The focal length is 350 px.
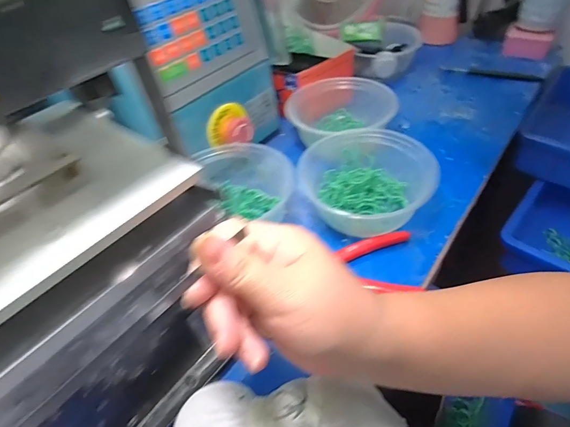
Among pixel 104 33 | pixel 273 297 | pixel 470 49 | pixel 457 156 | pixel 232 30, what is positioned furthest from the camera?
pixel 470 49

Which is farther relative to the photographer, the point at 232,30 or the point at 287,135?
the point at 287,135

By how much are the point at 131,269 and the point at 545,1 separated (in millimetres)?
729

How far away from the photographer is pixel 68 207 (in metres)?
0.18

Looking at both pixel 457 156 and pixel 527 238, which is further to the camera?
pixel 527 238

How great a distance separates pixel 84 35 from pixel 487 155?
45.9 cm

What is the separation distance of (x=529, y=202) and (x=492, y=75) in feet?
0.69

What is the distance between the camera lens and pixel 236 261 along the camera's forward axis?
0.17 m

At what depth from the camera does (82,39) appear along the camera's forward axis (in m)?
0.14

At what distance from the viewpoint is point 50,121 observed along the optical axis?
237 mm

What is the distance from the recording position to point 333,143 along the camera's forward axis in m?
0.40

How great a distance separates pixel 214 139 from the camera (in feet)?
1.37

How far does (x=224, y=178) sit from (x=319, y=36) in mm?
296

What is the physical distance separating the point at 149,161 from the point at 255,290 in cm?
9.3

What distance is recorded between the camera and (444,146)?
1.496 feet

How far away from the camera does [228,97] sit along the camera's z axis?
43.0 centimetres

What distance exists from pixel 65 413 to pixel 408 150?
34.9cm

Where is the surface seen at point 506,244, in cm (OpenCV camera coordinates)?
(32.2, 4.6, 48.6)

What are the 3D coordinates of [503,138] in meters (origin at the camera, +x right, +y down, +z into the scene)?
(0.305, -0.103, 0.472)

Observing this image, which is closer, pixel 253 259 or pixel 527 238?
pixel 253 259

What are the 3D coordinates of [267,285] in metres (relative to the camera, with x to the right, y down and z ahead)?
(-0.008, 0.035, 0.171)

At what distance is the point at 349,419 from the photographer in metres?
0.22

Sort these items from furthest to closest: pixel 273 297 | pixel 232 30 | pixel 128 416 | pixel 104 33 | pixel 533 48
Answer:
1. pixel 533 48
2. pixel 232 30
3. pixel 128 416
4. pixel 273 297
5. pixel 104 33
